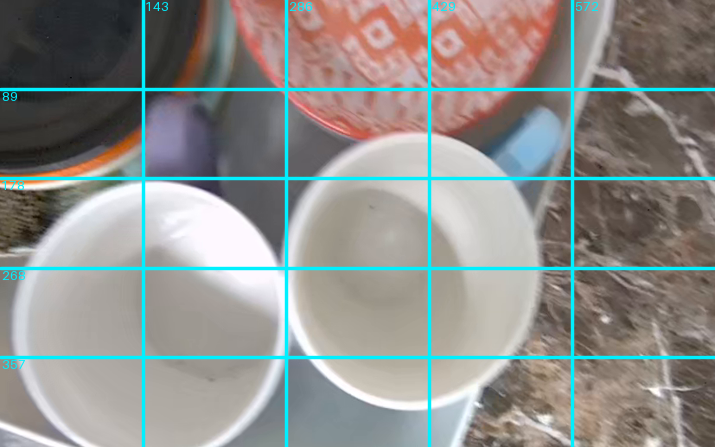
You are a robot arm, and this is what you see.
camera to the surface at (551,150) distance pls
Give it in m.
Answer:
0.201m
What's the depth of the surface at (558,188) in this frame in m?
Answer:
0.293m
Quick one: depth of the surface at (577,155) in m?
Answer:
0.294m
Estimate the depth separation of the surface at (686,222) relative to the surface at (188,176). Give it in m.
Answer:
0.073m
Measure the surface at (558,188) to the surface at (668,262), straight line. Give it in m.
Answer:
0.071m
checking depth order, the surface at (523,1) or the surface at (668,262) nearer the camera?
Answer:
The surface at (523,1)
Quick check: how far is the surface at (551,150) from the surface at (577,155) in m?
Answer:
0.105m
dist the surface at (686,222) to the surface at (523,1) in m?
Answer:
0.156m
